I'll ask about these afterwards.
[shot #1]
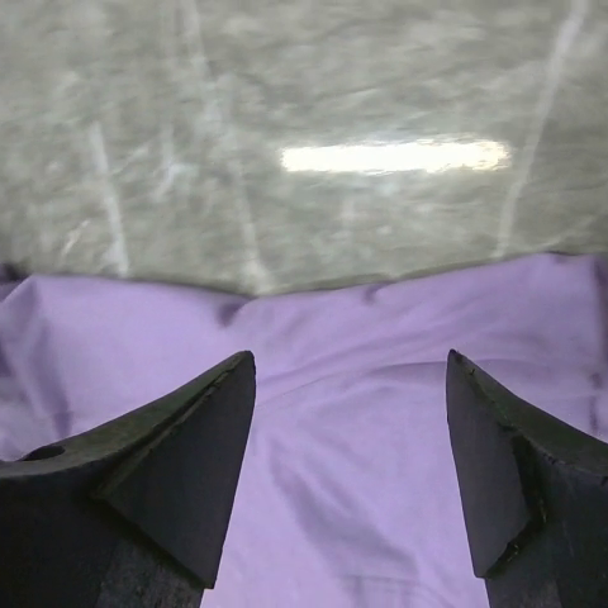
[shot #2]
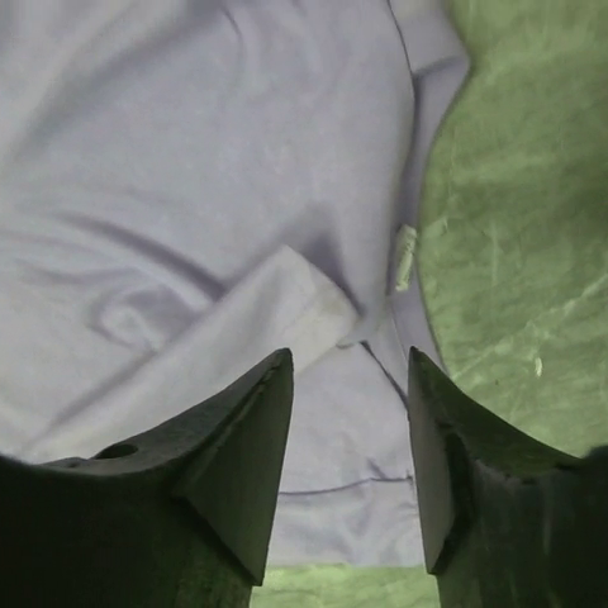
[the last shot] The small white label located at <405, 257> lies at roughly 22.3 centimeters from the camera.
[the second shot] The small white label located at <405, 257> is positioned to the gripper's right.
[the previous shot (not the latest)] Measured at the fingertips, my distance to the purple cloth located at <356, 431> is 13.6 centimeters.
